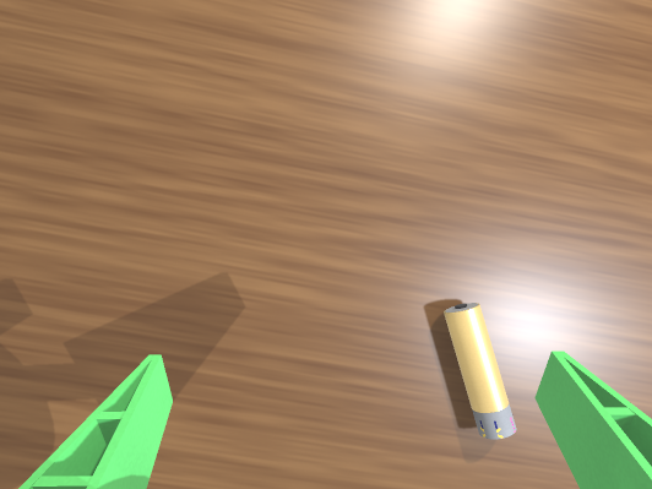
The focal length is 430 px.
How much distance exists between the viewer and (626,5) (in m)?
0.258

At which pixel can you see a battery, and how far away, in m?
(479,371), 0.215 m

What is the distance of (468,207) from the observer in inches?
9.37

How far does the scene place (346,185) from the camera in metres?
0.230

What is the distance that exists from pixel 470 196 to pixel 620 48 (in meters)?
0.129

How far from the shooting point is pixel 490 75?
0.802ft

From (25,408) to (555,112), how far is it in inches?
12.62

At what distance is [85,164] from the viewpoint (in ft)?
0.703

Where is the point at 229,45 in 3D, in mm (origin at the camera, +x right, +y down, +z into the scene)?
(-52, -107, 227)

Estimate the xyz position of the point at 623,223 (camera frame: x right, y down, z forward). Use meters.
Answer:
(0.168, -0.012, 0.248)

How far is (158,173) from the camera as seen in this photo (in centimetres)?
21.9

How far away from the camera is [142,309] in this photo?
213 mm

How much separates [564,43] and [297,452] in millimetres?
271

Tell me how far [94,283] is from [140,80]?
0.108 metres

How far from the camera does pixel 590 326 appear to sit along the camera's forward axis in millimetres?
242
